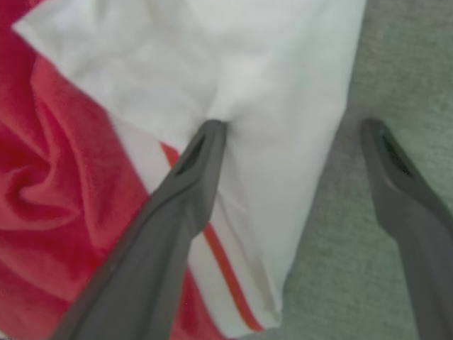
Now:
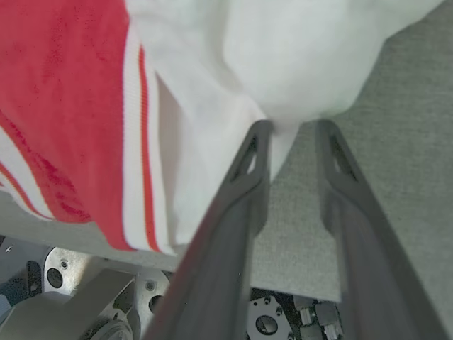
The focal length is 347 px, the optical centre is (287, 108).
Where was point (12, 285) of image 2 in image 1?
out of view
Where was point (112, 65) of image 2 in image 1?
moved
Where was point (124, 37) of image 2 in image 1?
moved
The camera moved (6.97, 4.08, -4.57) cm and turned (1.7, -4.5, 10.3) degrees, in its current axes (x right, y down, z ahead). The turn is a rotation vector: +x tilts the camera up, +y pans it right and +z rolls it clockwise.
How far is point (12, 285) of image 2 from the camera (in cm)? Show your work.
In image 1: out of view, so can't triangulate
Estimated depth ≈ 44.7 cm
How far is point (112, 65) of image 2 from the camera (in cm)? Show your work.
In image 1: it moved, so can't triangulate
Estimated depth ≈ 12.6 cm
